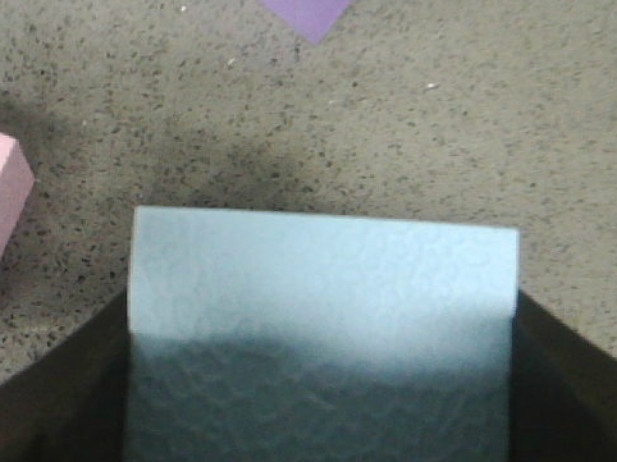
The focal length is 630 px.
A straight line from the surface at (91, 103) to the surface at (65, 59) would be 2 cm long.
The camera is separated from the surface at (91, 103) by 24 cm.
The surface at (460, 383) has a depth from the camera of 10 cm.
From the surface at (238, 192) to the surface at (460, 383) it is 16 cm.
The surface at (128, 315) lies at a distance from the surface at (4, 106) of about 16 cm.
